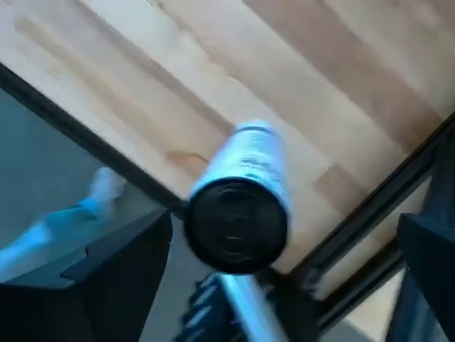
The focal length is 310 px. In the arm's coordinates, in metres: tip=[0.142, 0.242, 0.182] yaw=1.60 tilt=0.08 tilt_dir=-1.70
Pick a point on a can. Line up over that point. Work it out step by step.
Can: pixel (239, 208)
Where the gripper would land: (290, 121)
Offset right in the picture ~ -0.025 m
Offset up in the picture ~ -0.014 m
Picture right, in the arm's axes = (cos(yaw), sin(yaw)) = (cos(1.60), sin(1.60)) = (-0.029, 1.000)
Picture up, in the arm's axes = (-sin(yaw), cos(yaw)) = (-1.000, -0.029)
Move = offset right * picture right + offset up * picture up = -0.025 * (-0.029, 1.000) + (-0.014) * (-1.000, -0.029) = (0.015, -0.025) m
Target = tip + move = (0.142, 0.242) + (0.015, -0.025) = (0.157, 0.217) m
Distance to move = sqrt(0.015**2 + (-0.025)**2) = 0.029 m
Already lined up (within 0.02 m)? 0.029 >= 0.02, so no
